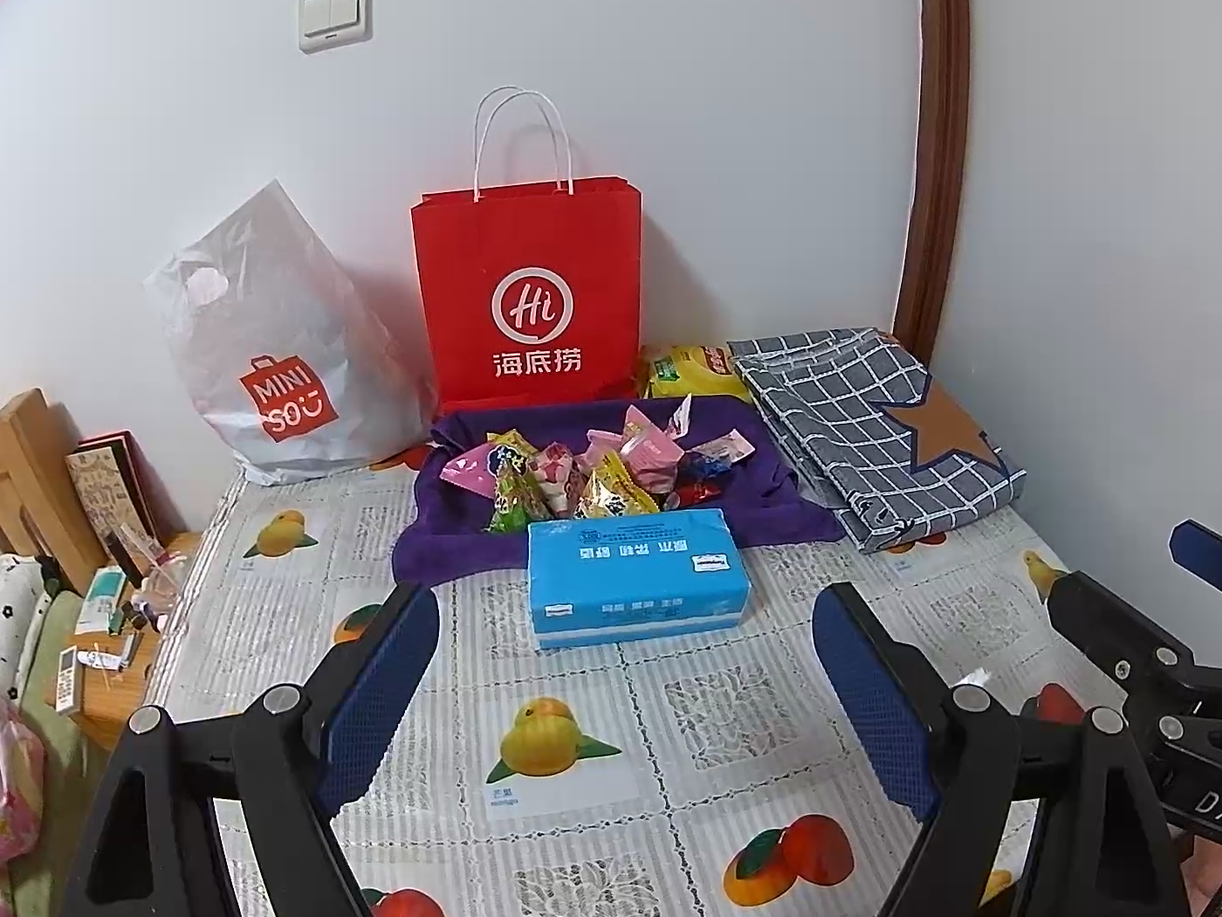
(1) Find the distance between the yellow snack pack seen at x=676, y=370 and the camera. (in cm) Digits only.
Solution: 64.7
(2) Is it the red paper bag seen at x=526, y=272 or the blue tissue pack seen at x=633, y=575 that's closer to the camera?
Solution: blue tissue pack
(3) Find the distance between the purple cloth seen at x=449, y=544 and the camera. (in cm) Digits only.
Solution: 41.8
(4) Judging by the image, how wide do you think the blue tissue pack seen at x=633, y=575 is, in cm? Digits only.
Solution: 9.2
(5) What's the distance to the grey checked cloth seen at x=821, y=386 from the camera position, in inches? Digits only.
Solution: 25.3
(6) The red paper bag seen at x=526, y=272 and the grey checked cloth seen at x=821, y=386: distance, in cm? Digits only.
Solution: 38.2
